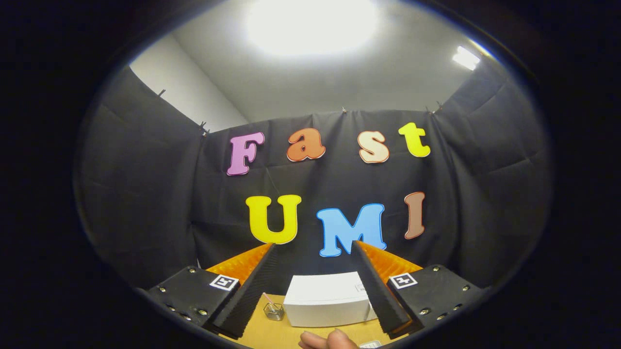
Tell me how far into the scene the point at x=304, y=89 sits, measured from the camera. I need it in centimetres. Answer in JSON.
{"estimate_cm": 197.6}
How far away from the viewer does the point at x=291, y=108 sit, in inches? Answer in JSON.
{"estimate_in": 93.0}
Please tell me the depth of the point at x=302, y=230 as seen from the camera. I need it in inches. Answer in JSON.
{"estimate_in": 29.6}
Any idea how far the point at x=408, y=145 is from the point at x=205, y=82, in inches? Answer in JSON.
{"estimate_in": 99.2}
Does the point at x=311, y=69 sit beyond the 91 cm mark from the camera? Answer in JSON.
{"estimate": true}
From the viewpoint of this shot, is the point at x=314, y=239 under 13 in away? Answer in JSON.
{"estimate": false}
